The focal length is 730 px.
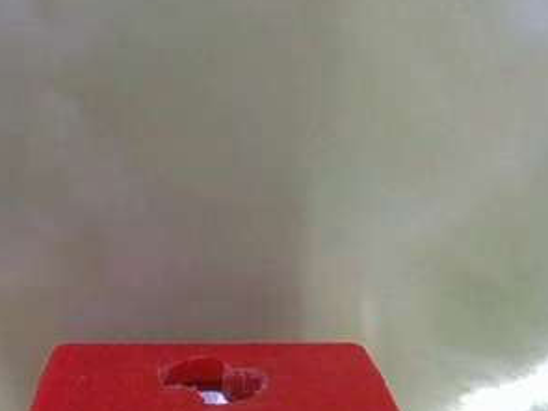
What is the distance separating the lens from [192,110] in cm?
9.0

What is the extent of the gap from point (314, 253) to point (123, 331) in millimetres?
27

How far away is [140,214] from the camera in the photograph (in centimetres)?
9.2

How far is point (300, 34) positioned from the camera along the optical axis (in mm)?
91

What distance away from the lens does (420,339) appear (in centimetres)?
10.3

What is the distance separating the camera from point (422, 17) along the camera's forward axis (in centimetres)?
9.4

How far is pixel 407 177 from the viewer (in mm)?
98

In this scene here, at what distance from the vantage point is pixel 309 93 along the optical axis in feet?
0.305

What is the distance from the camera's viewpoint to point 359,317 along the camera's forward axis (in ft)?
0.331

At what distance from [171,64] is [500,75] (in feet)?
0.140

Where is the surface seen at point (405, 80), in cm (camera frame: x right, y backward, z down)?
(1.7, -9.5, -1.6)

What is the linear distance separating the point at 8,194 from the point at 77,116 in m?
0.013

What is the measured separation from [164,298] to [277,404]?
26mm

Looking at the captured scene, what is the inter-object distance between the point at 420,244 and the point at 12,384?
0.189 feet

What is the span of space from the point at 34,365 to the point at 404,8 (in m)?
0.066

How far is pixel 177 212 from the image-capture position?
9.3 cm

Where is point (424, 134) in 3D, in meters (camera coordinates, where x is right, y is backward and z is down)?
(0.019, -0.097, -0.009)

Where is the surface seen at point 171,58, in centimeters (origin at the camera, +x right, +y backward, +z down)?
(-1.3, -8.9, -1.8)
